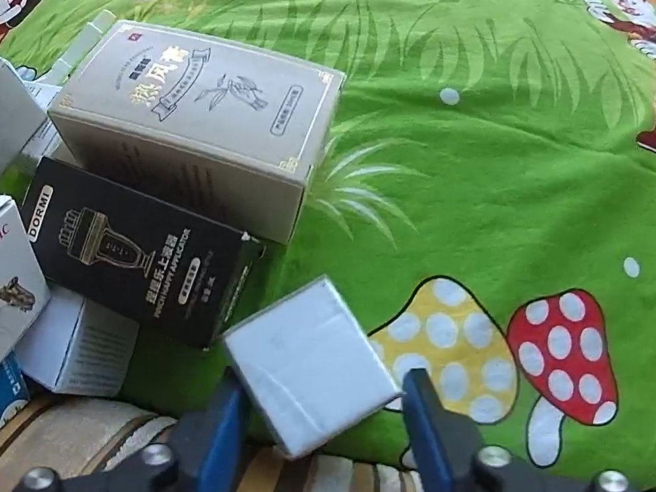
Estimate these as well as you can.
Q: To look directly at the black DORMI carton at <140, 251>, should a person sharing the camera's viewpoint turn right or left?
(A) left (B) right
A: (A) left
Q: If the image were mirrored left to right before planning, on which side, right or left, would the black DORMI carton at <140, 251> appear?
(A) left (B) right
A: (B) right
